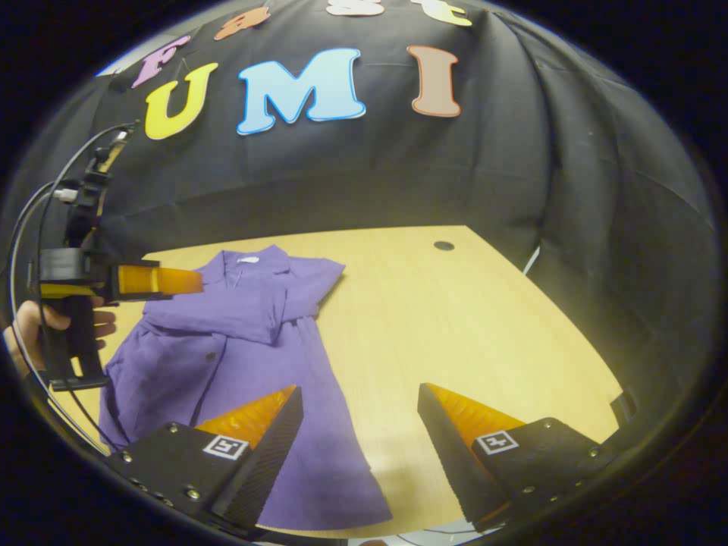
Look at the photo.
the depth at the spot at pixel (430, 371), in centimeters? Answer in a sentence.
The spot at pixel (430, 371) sits 29.0 cm from the camera.
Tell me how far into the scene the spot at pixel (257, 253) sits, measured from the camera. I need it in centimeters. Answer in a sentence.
The depth of the spot at pixel (257, 253) is 56.7 cm.
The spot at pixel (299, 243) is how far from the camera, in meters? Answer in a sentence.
The estimated depth of the spot at pixel (299, 243) from the camera is 0.641 m.
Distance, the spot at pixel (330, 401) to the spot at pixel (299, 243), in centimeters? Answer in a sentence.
Going straight from the spot at pixel (330, 401) to the spot at pixel (299, 243) covers 49.4 cm.
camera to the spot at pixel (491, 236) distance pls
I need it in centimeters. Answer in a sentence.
The z-distance from the camera to the spot at pixel (491, 236) is 71.5 cm.
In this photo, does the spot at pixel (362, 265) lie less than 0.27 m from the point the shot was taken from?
no
